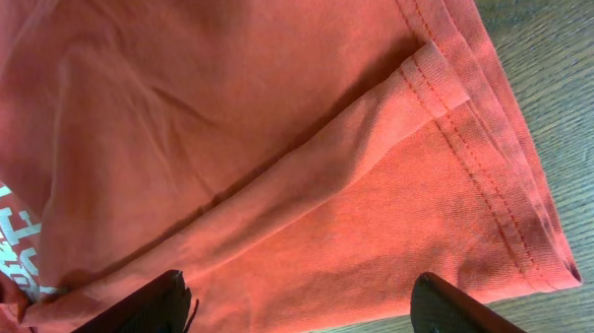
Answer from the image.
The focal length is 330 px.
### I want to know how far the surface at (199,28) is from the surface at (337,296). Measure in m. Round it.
Close to 0.16 m.

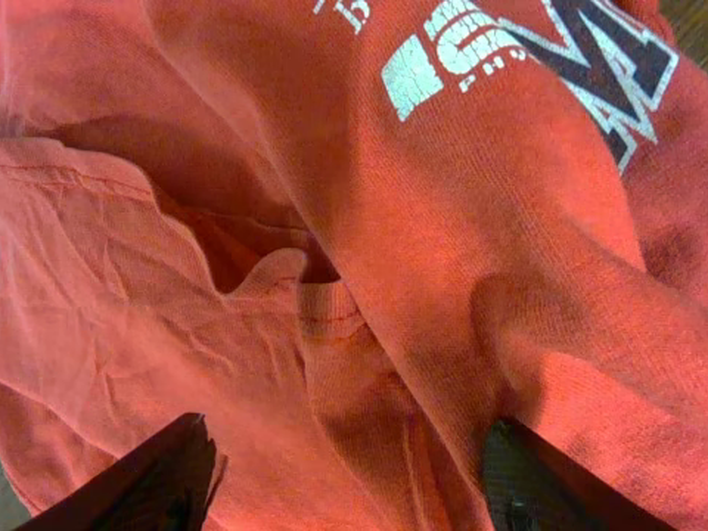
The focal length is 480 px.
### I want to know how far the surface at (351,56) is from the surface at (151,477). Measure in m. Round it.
Close to 0.09 m.

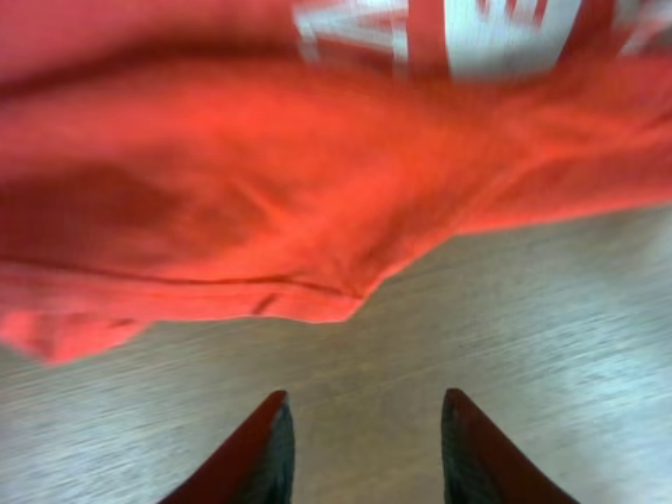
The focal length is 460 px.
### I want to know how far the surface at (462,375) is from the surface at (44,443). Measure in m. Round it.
Close to 0.19 m.

